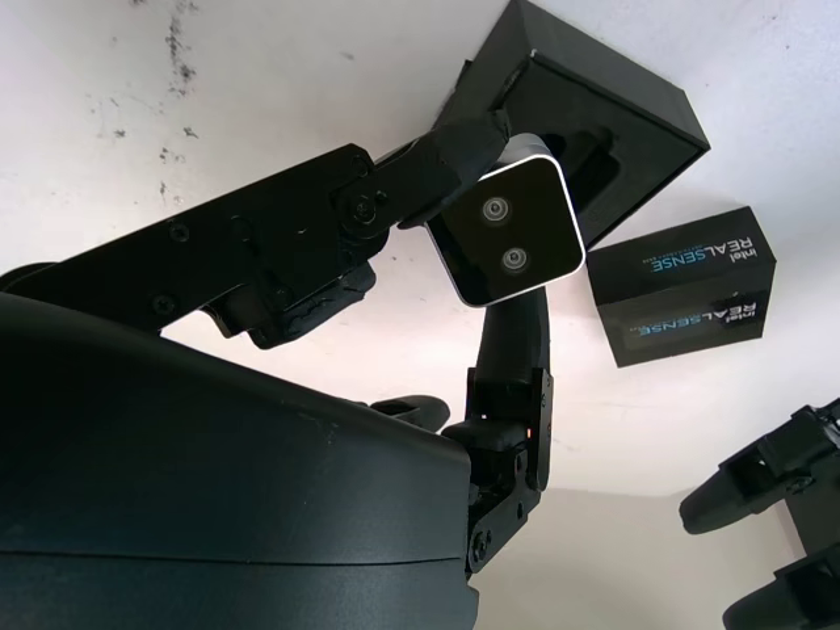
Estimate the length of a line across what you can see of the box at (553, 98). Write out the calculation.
True size ~ 9.0 cm
Endpoints: (487, 41), (659, 189)
Apparent size = sqrt((659 - 487)**2 + (189 - 41)**2) = 227 px
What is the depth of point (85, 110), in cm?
21.2
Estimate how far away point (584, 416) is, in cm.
55.8
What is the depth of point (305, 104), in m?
0.214
